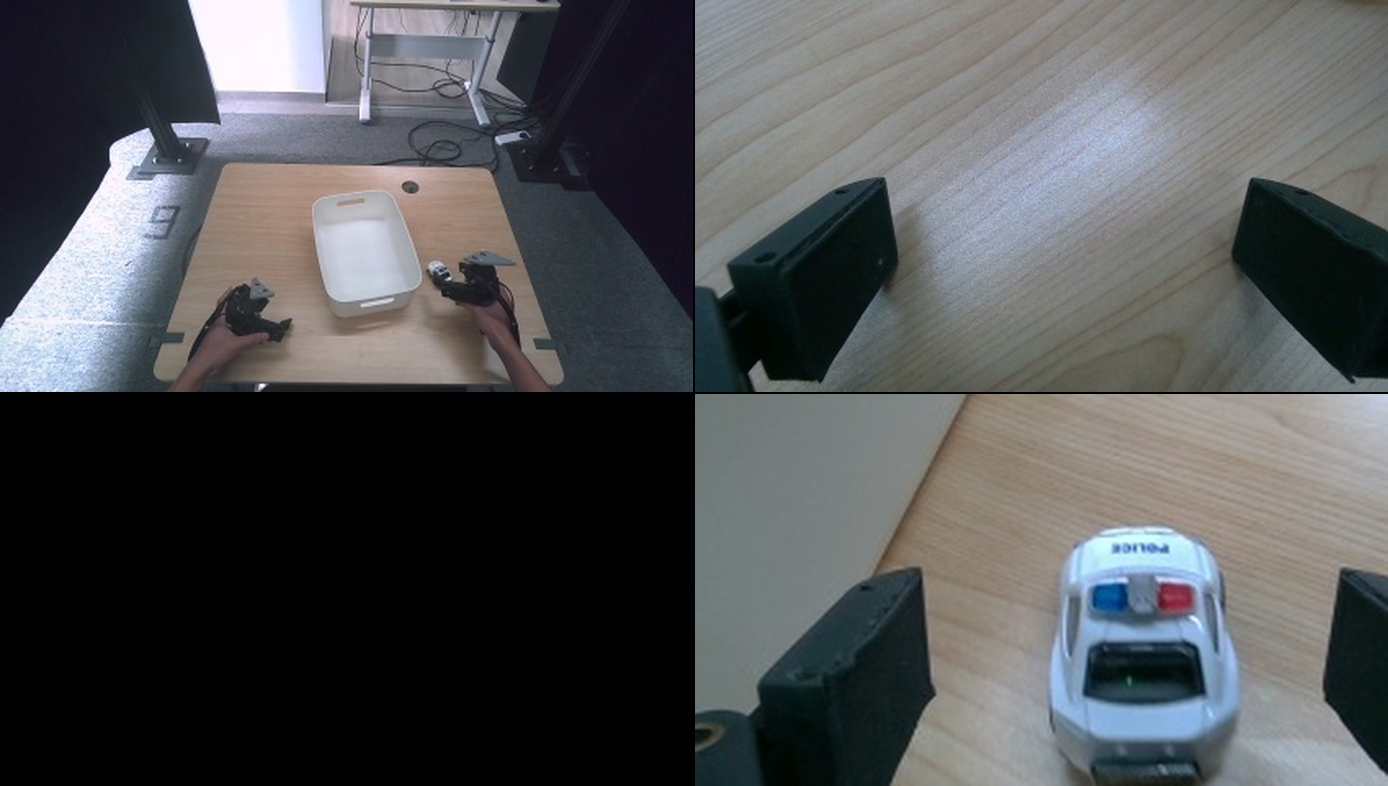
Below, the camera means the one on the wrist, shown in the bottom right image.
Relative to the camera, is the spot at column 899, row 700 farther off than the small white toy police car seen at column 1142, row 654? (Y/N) N
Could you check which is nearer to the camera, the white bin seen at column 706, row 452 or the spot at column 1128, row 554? white bin seen at column 706, row 452
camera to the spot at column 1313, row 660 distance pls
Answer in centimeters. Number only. 14.5
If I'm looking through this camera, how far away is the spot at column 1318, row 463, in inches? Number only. 7.0
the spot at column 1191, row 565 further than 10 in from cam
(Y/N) N
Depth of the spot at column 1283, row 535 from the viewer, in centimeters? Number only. 16.6
